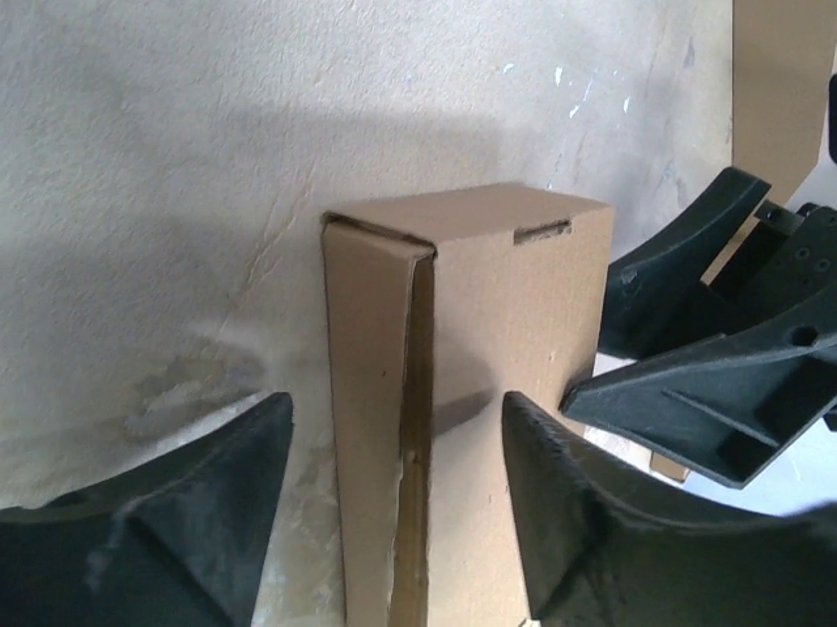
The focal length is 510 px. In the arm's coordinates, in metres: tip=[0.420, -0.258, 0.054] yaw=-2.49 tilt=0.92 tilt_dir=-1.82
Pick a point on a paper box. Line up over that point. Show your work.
Paper box: pixel (510, 301)
Spot straight below the gripper: (397, 403)
Gap right in the image ≈ 0.027 m
Gap up in the image ≈ 0.029 m
Image right, in the arm's axes = (cos(yaw), sin(yaw)) = (cos(-2.49), sin(-2.49)) = (-0.795, -0.606)
Image up, in the arm's axes = (-sin(yaw), cos(yaw)) = (0.606, -0.795)
Move = gap right * image right + gap up * image up = 0.027 * (-0.795, -0.606) + 0.029 * (0.606, -0.795) = (-0.004, -0.039) m
New position = tip + move = (0.420, -0.258) + (-0.004, -0.039) = (0.416, -0.297) m
Distance to move = sqrt((-0.004)^2 + (-0.039)^2) = 0.039 m
Lined up to begin with (within 0.02 m)? 0.039 >= 0.02, so no
